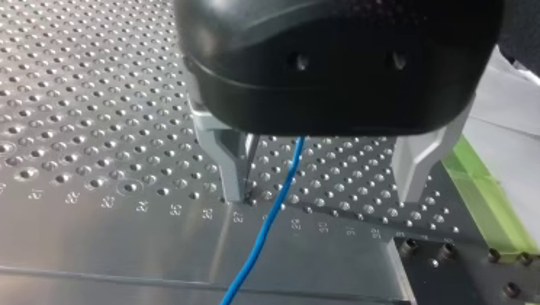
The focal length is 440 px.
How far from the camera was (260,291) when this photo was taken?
249mm

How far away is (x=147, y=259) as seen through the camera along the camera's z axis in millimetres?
247

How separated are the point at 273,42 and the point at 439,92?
0.117 ft

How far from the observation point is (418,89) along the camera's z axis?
0.293 feet

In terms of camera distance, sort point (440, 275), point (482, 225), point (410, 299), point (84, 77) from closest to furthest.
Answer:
1. point (410, 299)
2. point (440, 275)
3. point (482, 225)
4. point (84, 77)

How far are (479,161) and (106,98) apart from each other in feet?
1.135

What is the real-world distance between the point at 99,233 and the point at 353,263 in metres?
0.155

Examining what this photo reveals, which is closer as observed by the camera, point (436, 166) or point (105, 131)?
point (105, 131)

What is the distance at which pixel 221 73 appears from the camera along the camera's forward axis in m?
0.090

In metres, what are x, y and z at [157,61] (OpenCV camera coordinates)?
(-0.105, -0.084, 0.421)

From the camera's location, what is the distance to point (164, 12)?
513mm

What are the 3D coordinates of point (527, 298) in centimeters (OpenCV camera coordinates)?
(17.9, 10.1, 29.6)

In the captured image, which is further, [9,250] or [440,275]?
[440,275]

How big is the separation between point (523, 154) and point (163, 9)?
0.433 metres

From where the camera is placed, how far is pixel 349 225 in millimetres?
309

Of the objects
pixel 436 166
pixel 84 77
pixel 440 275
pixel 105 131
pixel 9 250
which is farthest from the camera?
pixel 436 166

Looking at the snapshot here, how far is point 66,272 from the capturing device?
0.753 ft

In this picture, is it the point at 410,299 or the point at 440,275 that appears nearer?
the point at 410,299

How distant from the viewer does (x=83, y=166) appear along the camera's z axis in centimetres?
29.2

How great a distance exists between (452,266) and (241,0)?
0.894 feet

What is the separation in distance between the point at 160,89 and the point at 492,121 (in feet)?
1.246

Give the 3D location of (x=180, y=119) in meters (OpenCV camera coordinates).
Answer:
(-0.071, -0.026, 0.358)

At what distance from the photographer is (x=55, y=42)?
1.319 ft
